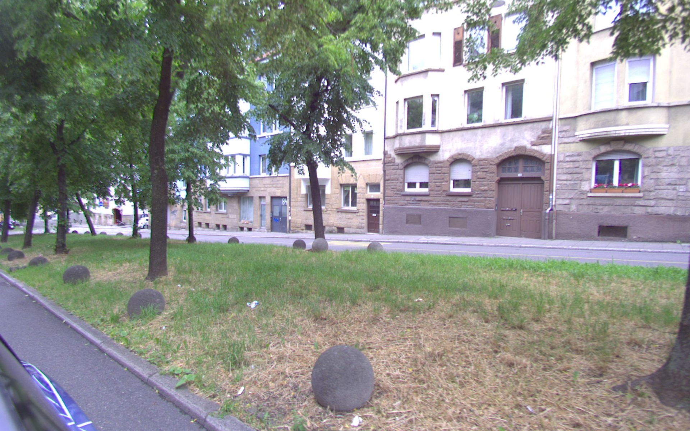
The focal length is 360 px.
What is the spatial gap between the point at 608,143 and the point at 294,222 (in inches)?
755

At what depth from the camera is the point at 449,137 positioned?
736 inches

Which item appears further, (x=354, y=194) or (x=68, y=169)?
(x=354, y=194)

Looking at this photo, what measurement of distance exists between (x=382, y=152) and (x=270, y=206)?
11303mm

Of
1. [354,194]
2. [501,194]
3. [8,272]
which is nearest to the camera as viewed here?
[8,272]

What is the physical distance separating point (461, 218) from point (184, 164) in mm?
13231

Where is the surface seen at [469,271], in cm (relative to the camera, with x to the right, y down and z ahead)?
(220, 94, 609)

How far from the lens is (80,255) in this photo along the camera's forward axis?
41.1 feet

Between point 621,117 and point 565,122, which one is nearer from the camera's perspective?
point 621,117

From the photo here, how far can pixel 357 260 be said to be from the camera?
7984mm

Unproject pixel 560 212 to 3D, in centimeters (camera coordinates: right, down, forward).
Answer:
(948, -10, 1540)

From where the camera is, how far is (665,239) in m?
13.2

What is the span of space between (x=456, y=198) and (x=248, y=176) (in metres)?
18.5

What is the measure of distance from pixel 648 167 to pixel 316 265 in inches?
549

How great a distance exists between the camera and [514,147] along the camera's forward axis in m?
16.6

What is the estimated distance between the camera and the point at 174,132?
5.98 m

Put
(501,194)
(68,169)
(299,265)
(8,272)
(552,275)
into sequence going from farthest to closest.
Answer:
(501,194) → (68,169) → (8,272) → (299,265) → (552,275)

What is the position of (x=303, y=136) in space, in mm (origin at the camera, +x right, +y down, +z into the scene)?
(-1037, -2171, 10326)

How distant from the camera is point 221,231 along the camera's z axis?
3371cm

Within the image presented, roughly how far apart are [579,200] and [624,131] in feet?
9.78

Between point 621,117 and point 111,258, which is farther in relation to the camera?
point 621,117

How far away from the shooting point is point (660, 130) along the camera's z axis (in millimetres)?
13194

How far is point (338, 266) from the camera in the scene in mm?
7310
